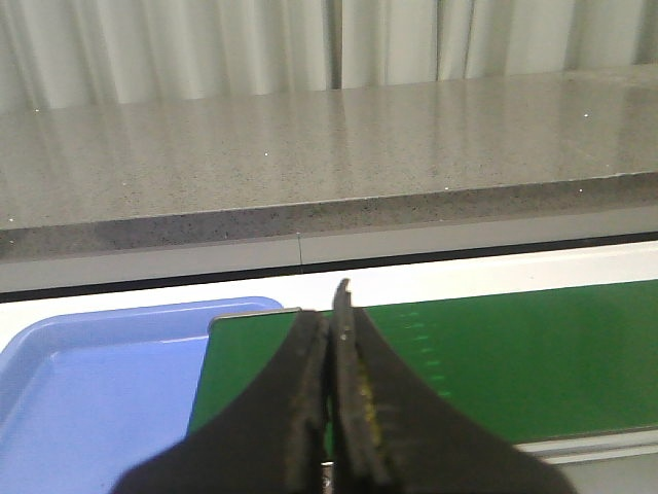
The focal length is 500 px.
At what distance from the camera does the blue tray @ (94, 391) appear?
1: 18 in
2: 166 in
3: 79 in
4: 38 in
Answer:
1
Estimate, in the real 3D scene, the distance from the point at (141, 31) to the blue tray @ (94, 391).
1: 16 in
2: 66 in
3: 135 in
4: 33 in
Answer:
4
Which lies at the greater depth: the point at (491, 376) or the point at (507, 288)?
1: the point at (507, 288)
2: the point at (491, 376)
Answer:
1
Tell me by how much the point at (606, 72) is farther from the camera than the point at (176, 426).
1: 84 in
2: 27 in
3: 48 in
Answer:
2
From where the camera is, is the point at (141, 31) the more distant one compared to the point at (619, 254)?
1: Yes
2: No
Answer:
1
